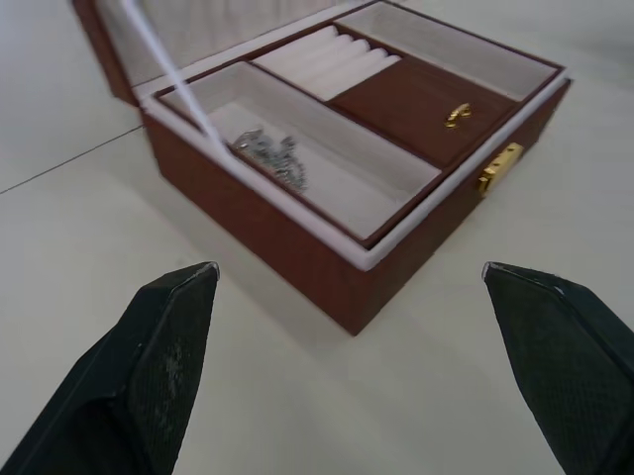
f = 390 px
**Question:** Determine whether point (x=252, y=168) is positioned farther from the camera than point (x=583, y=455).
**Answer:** Yes

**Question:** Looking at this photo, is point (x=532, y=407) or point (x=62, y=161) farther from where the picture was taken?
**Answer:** Point (x=62, y=161)

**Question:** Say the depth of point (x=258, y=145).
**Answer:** Approx. 23.6 cm

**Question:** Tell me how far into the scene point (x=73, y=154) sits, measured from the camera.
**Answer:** Approx. 26.8 cm

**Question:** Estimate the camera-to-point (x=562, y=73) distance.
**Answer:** Approx. 25.0 cm

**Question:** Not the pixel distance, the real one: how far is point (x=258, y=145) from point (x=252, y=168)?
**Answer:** Approx. 5.7 cm

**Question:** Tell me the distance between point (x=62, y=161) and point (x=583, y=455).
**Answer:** Approx. 30.7 cm

